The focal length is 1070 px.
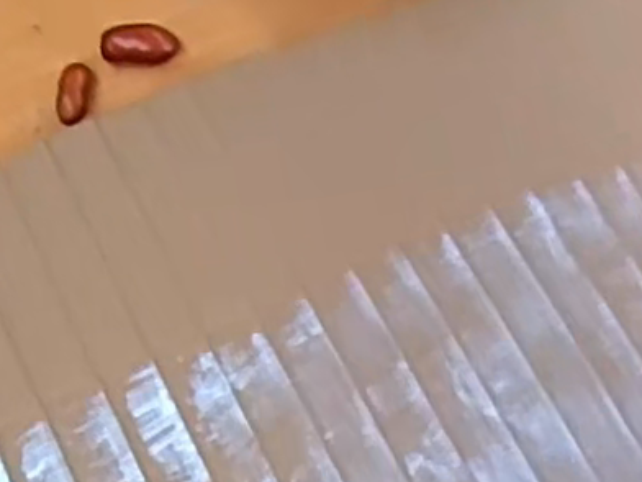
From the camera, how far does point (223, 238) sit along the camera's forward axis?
1.552 feet

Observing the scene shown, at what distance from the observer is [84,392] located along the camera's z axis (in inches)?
17.33

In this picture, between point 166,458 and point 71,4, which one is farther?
point 71,4

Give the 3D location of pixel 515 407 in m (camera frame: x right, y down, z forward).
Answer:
(0.083, 0.071, 0.462)

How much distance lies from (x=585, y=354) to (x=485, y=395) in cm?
5.1

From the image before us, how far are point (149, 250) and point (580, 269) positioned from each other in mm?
195

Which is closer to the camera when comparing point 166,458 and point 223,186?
point 166,458

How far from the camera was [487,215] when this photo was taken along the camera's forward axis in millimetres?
498

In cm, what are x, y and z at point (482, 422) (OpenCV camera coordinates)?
(6.8, 7.7, 45.7)

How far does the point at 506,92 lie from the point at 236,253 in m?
0.156

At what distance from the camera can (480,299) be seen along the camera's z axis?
48.2 centimetres

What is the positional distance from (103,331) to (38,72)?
159 millimetres

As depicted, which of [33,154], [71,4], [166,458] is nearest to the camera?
[166,458]

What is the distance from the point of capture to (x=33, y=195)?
472 millimetres

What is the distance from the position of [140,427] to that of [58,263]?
82mm

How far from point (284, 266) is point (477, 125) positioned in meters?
0.118

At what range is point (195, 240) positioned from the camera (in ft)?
1.546

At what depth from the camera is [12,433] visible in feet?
1.412

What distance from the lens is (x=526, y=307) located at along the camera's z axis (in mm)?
483

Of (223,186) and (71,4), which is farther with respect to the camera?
(71,4)

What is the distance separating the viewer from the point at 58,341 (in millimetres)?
448

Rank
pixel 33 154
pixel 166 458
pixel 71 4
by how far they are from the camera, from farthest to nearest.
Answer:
1. pixel 71 4
2. pixel 33 154
3. pixel 166 458

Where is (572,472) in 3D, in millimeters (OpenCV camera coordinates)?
(105, 97, 454)
